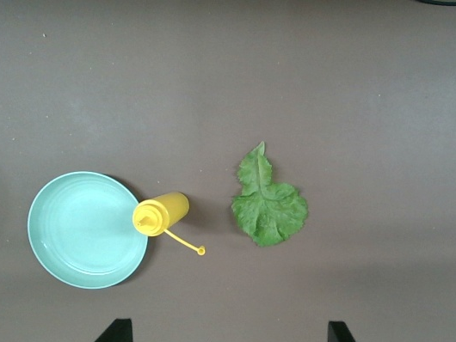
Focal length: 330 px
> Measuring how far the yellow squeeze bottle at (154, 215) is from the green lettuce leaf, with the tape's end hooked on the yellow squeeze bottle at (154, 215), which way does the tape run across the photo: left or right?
Right
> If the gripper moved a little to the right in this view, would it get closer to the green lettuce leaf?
Yes
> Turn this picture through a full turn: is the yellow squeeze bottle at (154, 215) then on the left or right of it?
Left
